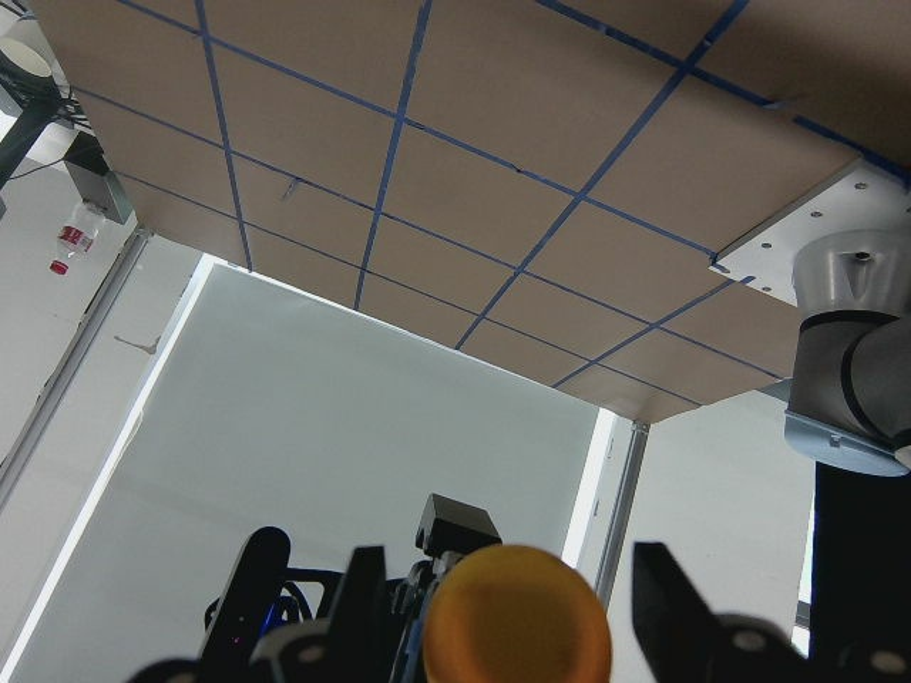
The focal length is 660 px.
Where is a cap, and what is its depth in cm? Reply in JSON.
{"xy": [521, 626], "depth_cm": 13.7}
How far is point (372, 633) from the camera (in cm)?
11.7
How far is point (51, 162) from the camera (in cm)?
124.7
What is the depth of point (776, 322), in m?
0.95
